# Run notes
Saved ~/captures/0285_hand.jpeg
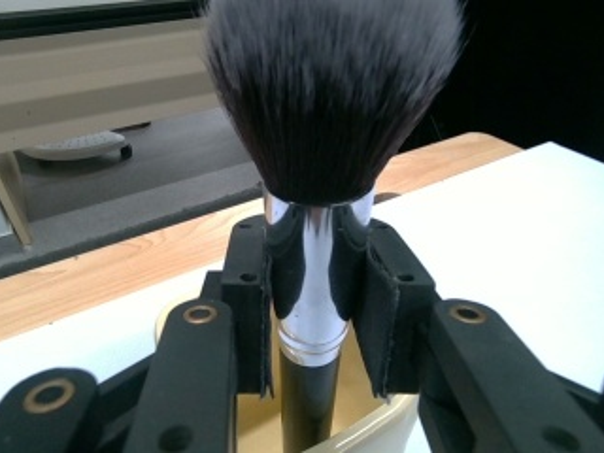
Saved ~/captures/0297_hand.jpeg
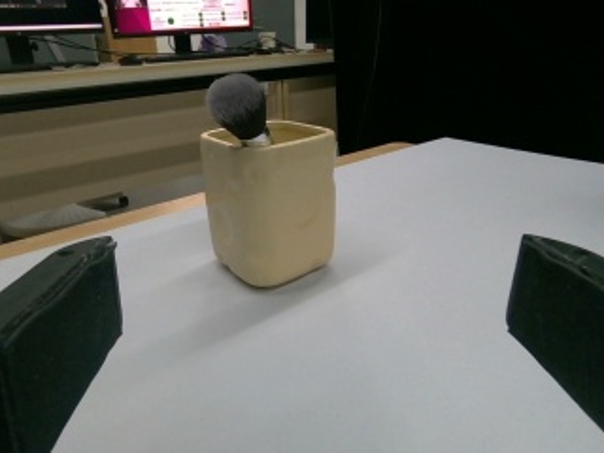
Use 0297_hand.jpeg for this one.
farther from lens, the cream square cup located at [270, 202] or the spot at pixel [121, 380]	cream square cup located at [270, 202]
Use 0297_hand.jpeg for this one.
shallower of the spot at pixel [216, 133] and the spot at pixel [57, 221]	spot at pixel [216, 133]
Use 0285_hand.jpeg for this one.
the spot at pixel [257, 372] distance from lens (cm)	8.1
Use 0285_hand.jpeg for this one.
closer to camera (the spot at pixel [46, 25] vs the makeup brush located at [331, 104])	makeup brush located at [331, 104]
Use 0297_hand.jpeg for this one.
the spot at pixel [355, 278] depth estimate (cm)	32.9
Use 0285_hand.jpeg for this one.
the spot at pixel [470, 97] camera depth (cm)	140.2
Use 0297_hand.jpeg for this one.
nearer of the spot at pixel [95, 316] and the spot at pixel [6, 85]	spot at pixel [95, 316]
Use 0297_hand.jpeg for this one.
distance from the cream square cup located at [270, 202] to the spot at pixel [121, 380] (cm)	14.4
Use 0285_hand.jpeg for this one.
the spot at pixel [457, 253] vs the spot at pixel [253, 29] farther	spot at pixel [457, 253]
